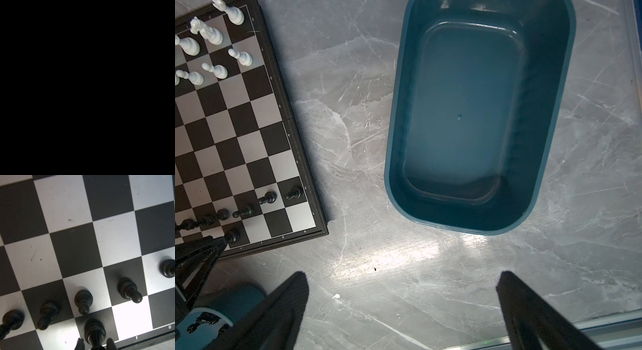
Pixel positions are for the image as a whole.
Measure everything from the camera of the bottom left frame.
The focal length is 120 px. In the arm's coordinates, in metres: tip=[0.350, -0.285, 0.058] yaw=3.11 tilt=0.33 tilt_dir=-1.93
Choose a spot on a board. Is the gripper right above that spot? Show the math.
Board: at (57, 235)
Where the gripper would land: (94, 346)
Offset right in the picture ≈ -0.028 m
Offset up in the picture ≈ 0.080 m
Picture right, in the arm's axes = (cos(yaw), sin(yaw)) = (cos(3.11), sin(3.11)) = (-1.000, 0.032)
Picture up, in the arm's axes = (-sin(yaw), cos(yaw)) = (-0.032, -1.000)
Move = offset right * picture right + offset up * picture up = -0.028 * (-1.000, 0.032) + 0.080 * (-0.032, -1.000) = (0.025, -0.081) m
Target = tip + move = (0.350, -0.285) + (0.025, -0.081) = (0.375, -0.366) m
Distance to move = sqrt(0.025^2 + (-0.081)^2) = 0.085 m
Lined up (within 0.02 m)? 0.085 >= 0.02, so no
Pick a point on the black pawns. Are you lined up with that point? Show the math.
Black pawns: at (129, 290)
Where the gripper would land: (94, 346)
Offset right in the picture ≈ 0.030 m
Offset up in the picture ≈ 0.039 m
Picture right, in the arm's axes = (cos(yaw), sin(yaw)) = (cos(3.11), sin(3.11)) = (-1.000, 0.032)
Picture up, in the arm's axes = (-sin(yaw), cos(yaw)) = (-0.032, -1.000)
Move = offset right * picture right + offset up * picture up = 0.030 * (-1.000, 0.032) + 0.039 * (-0.032, -1.000) = (-0.031, -0.038) m
Target = tip + move = (0.350, -0.285) + (-0.031, -0.038) = (0.319, -0.323) m
Distance to move = sqrt((-0.031)^2 + (-0.038)^2) = 0.049 m
Lined up (within 0.02 m)? 0.049 >= 0.02, so no
